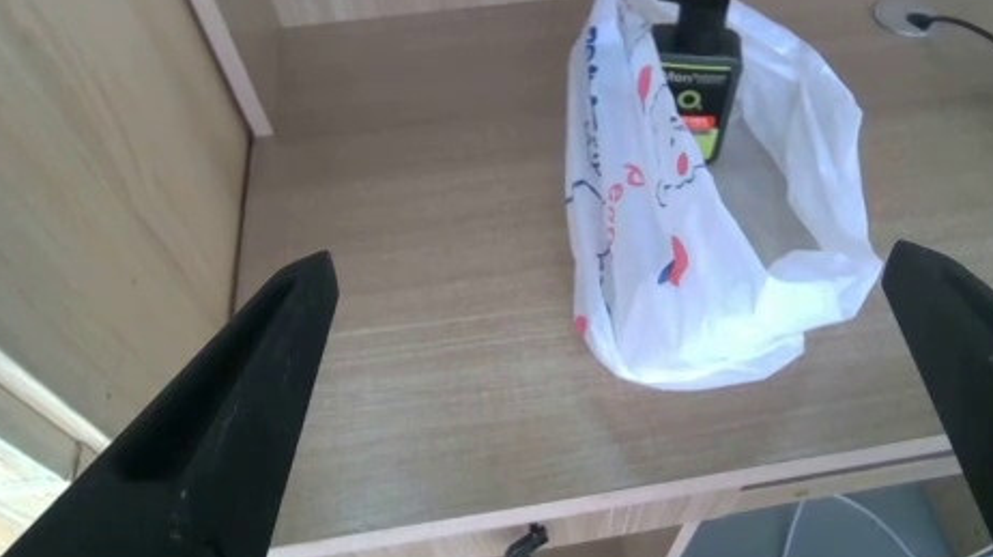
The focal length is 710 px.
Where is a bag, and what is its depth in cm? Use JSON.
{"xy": [710, 280], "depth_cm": 32.7}
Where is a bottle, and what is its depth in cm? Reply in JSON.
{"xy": [697, 44], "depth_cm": 44.4}
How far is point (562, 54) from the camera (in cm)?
60.6
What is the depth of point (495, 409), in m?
0.42
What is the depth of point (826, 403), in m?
0.42
